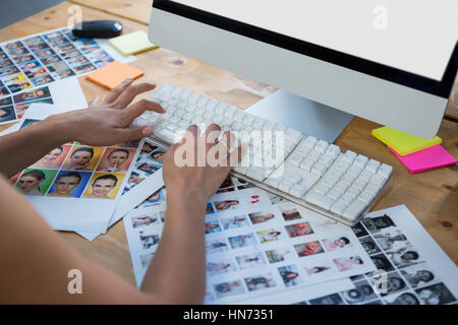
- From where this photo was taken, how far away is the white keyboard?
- 87 centimetres, roughly.
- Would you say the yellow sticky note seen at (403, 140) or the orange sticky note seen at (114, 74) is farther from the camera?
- My answer is the orange sticky note.
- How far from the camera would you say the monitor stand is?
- Depth: 101 centimetres.
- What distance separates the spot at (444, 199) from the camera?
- 89 centimetres, roughly.
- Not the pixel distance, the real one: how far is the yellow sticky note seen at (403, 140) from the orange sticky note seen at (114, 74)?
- 51 centimetres or so.
